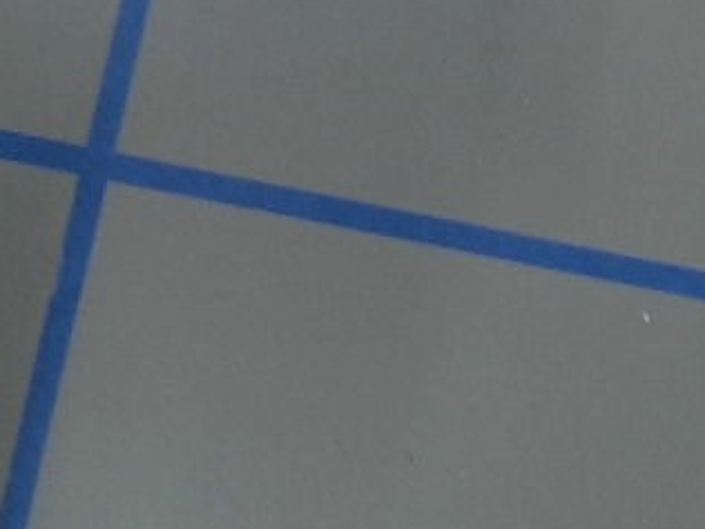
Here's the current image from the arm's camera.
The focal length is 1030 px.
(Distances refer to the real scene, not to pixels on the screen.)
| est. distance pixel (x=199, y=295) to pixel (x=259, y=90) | 2.9 in |
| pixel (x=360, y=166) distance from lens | 14.2 in |
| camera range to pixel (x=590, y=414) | 14.7 in |
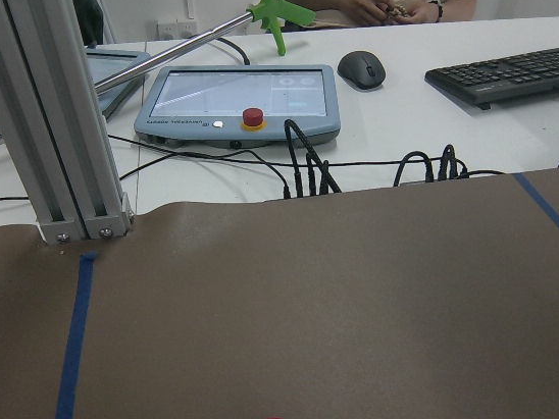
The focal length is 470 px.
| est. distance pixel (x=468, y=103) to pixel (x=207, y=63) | 18.8 in |
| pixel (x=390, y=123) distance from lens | 29.5 in |
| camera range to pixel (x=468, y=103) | 31.1 in |
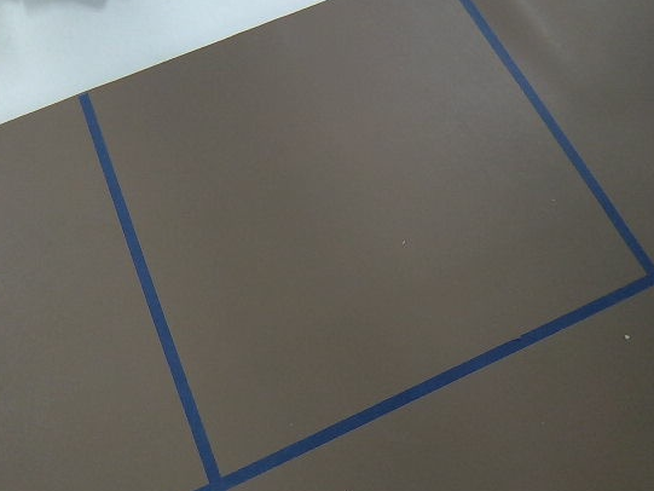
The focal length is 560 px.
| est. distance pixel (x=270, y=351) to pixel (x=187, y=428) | 3.5 in |
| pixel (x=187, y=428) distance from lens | 17.7 in |
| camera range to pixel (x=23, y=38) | 28.4 in |
